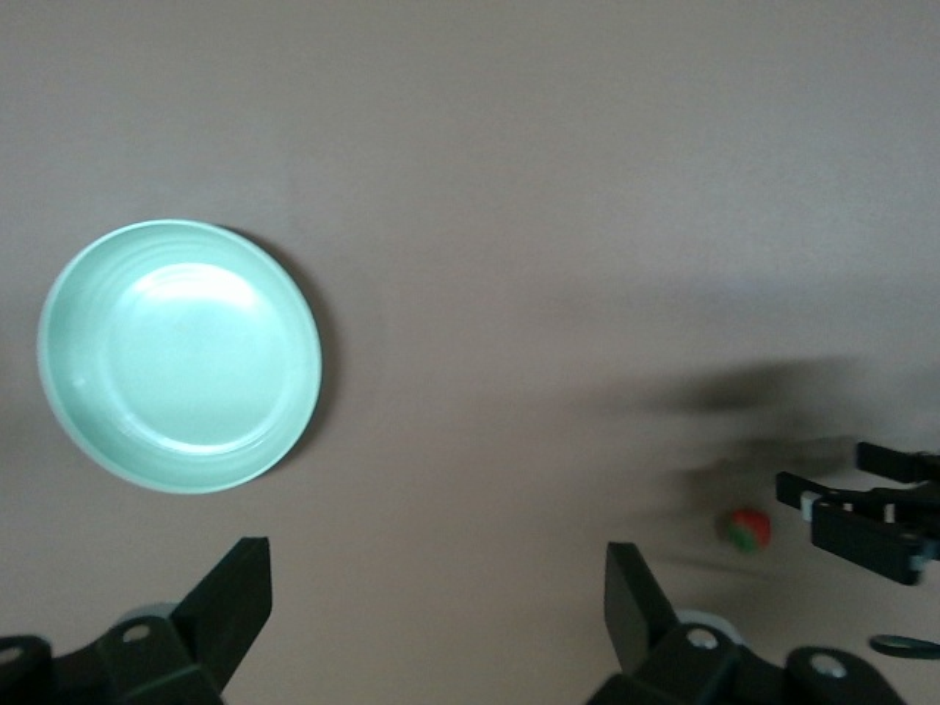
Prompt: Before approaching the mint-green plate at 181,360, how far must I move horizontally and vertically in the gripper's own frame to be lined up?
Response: You'd move 21.0 cm to the left and 3.8 cm up.

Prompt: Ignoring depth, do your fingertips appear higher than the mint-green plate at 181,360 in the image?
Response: No.

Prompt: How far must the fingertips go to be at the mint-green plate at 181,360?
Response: I'd put it at 34.0 cm.

